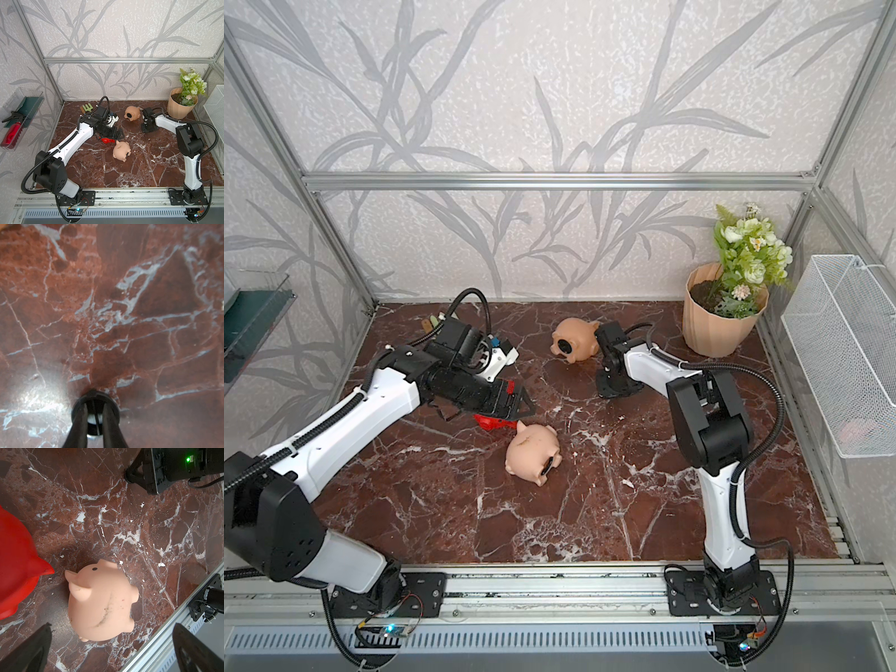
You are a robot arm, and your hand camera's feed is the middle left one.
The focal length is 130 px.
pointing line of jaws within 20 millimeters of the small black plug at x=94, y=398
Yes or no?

Yes.

